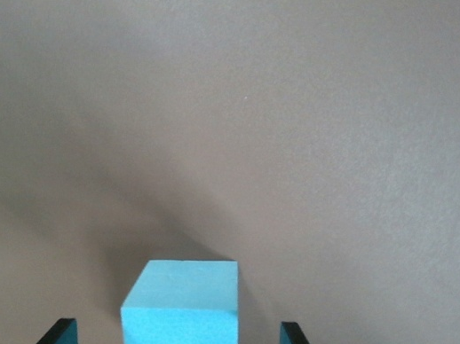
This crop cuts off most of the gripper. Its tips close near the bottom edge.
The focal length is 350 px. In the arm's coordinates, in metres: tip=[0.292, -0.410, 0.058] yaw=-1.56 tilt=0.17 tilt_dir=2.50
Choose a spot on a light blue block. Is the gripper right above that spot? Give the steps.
Light blue block: at (183, 332)
Spot straight below the gripper: (181, 332)
Gap right in the picture ≈ 0.001 m
Gap up in the picture ≈ 0.000 m
Picture right, in the arm's axes = (cos(yaw), sin(yaw)) = (cos(-1.56), sin(-1.56)) = (0.011, -1.000)
Picture up, in the arm's axes = (-sin(yaw), cos(yaw)) = (1.000, 0.011)
Move = gap right × picture right + gap up × picture up = 0.001 × (0.011, -1.000) + 0.000 × (1.000, 0.011) = (0.000, -0.001) m
Target = tip + move = (0.292, -0.410) + (0.000, -0.001) = (0.292, -0.411) m
Distance to move = √(0.000² + (-0.001)²) = 0.001 m
Lined up (within 0.02 m)? 0.001 < 0.02, so yes
